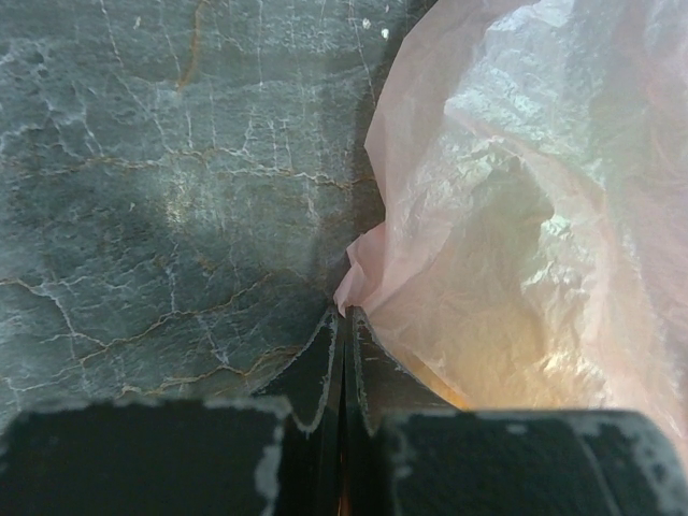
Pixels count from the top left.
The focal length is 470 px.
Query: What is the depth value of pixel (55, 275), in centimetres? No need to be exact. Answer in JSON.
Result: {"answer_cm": 10}
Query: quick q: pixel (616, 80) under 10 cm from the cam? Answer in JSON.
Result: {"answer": false}
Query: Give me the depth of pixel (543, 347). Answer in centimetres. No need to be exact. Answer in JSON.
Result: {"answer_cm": 18}
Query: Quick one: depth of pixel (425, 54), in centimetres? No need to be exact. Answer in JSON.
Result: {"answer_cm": 15}
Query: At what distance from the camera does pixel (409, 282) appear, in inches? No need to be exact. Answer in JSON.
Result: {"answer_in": 6}
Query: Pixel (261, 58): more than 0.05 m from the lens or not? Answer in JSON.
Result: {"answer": true}
